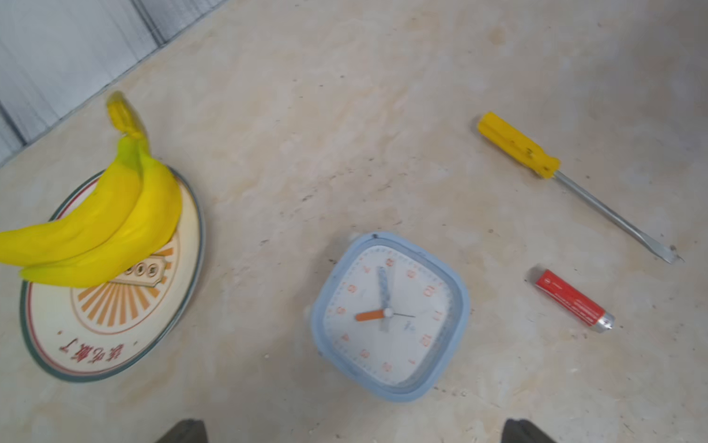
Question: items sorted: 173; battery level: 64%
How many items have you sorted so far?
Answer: I have sorted 173 items so far.

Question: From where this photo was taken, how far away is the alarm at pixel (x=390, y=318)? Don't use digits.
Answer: twenty-one centimetres

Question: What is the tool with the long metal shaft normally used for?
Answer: Turning screws

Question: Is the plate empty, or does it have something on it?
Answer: The plate has yellow bananas resting on it.

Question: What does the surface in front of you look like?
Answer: It's a beige, mottled surface that looks like stone or tile.

